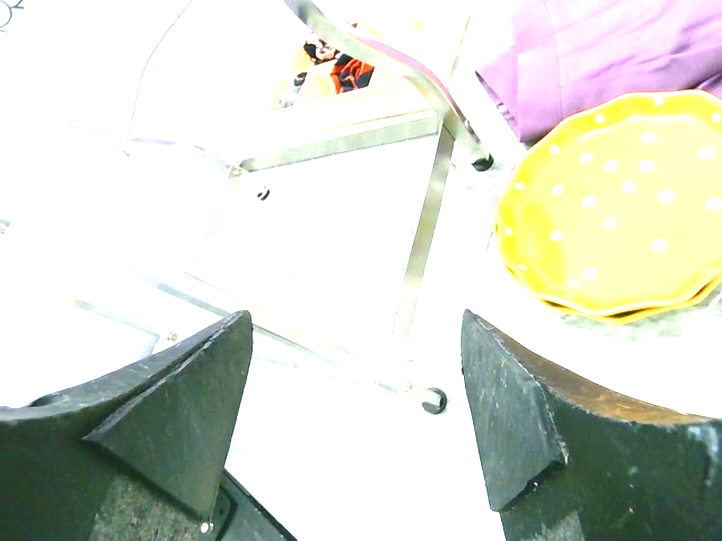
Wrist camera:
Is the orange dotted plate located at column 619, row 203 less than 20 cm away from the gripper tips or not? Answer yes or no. no
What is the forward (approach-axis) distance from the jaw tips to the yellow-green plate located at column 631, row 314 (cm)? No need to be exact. 10 cm or so.
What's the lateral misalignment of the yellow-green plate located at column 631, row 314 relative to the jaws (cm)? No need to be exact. From here, 19 cm to the right.
